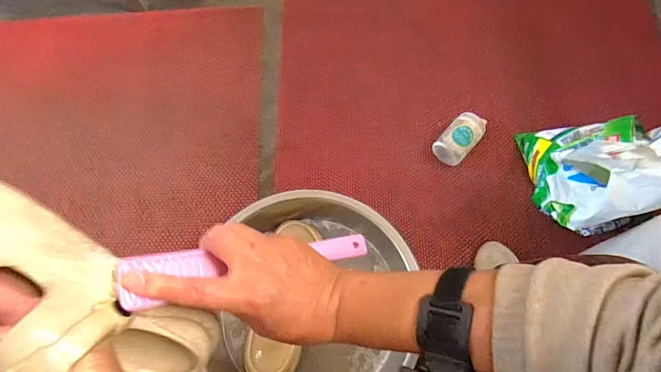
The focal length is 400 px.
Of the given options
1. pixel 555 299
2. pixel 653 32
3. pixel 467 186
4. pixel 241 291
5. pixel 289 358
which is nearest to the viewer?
pixel 555 299

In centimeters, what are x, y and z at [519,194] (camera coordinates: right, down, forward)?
(37.1, 1.6, 77.6)

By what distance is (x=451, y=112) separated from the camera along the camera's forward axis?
0.86 metres

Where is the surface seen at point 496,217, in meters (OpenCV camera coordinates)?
(0.324, 0.062, 0.772)

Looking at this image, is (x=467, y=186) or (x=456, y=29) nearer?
(x=467, y=186)

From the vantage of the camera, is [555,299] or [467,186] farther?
[467,186]

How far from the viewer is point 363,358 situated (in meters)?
0.67

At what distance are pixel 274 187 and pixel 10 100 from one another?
66.4cm

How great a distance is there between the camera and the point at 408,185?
83.2cm

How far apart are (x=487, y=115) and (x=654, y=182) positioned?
0.36 m

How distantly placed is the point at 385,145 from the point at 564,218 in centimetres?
37.4

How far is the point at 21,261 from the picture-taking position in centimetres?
25.2

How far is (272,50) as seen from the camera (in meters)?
0.94

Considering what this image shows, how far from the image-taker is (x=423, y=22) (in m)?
0.97

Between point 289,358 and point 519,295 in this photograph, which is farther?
point 289,358

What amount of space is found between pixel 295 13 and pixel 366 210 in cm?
57.9

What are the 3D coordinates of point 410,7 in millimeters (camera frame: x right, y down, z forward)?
(199, -447, 992)

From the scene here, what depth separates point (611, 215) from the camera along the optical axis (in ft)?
1.88

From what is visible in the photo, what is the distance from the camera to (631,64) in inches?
34.41

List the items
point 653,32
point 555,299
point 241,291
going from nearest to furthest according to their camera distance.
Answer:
point 555,299 → point 241,291 → point 653,32

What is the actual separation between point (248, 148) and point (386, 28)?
45.1cm

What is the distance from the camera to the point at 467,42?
94.2 cm

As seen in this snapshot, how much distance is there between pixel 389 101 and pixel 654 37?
0.61m
